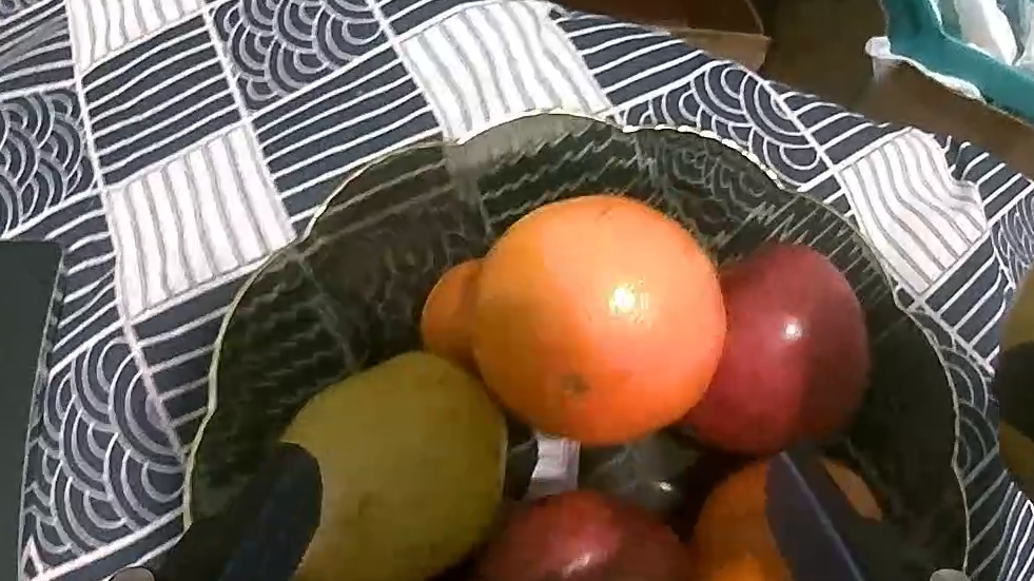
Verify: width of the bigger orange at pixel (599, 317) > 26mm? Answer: yes
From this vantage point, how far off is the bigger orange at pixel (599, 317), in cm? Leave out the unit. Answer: 14.9
